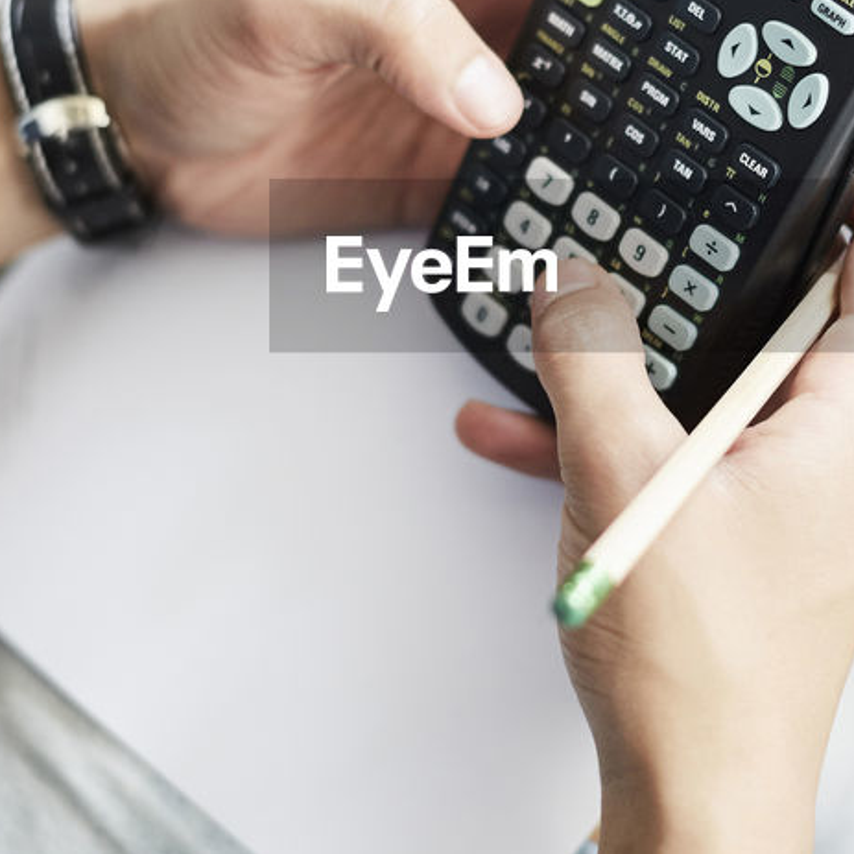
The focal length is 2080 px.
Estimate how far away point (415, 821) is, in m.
0.438
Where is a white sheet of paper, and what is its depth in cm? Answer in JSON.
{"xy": [353, 469], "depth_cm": 46.4}
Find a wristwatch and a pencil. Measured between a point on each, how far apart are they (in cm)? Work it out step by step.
Wristwatch: pixel (67, 115), depth ≈ 47.2 cm
Pencil: pixel (692, 460), depth ≈ 38.1 cm
Difference in the image plane ≈ 15.6 cm
Depth difference = 47.2 - 38.1 = 9.1 cm
Total distance = sqrt(difference in the image plane^2 + depth difference^2) = sqrt(15.6^2 + 9.1^2) = 18.1 cm
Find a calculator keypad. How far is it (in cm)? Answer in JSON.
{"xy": [657, 109], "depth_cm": 43.9}
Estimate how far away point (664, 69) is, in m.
0.437
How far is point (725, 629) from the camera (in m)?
0.392
